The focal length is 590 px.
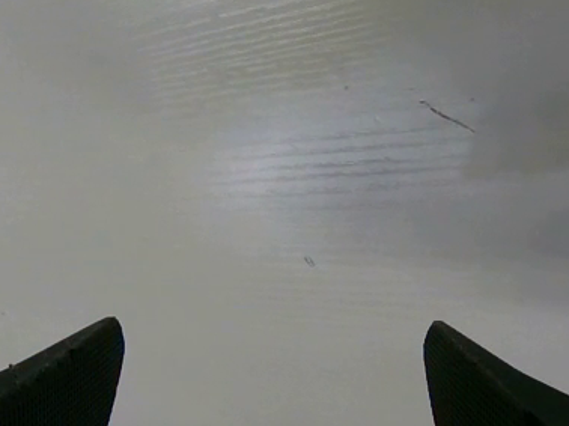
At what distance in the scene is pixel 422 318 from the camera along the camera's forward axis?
205 millimetres

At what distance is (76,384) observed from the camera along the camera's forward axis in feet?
0.386

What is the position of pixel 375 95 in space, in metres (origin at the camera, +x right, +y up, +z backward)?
(0.026, 0.033, -0.168)

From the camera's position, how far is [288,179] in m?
0.193

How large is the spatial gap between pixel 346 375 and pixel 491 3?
0.148m

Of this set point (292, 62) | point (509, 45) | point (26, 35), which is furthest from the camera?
point (26, 35)

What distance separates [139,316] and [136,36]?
12.5 cm

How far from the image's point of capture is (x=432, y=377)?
13.6 centimetres

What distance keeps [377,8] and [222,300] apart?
12.7 cm

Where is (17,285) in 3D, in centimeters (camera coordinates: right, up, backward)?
(-12.5, -3.4, -27.5)

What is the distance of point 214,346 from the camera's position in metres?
0.252

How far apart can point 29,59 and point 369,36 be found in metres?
0.115

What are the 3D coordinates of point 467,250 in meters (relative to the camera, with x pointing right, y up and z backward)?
(0.057, -0.012, -0.184)

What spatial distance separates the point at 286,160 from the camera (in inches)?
7.44

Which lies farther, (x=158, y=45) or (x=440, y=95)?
(x=158, y=45)

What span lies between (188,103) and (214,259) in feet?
0.203

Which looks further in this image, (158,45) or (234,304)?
(234,304)

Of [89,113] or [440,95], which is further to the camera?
[89,113]

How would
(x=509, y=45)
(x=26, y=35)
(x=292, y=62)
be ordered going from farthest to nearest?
(x=26, y=35) > (x=292, y=62) > (x=509, y=45)

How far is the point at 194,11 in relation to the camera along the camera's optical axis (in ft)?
0.566

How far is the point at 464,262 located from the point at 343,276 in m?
0.042

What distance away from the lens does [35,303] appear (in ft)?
0.912

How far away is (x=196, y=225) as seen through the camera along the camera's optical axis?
217 millimetres
